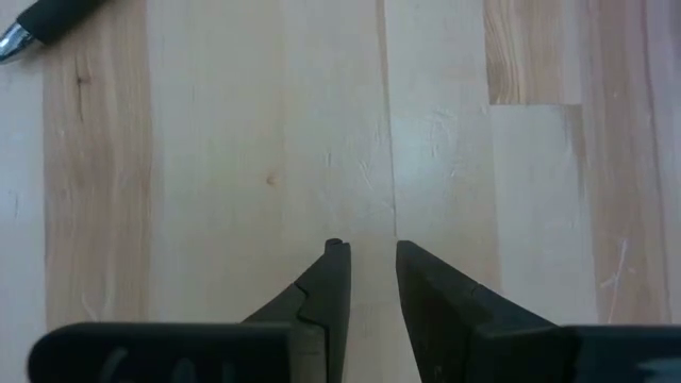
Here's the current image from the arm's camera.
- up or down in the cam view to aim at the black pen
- up
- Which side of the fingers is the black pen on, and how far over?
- 119 millimetres to the left
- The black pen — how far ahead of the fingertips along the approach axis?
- 42 millimetres
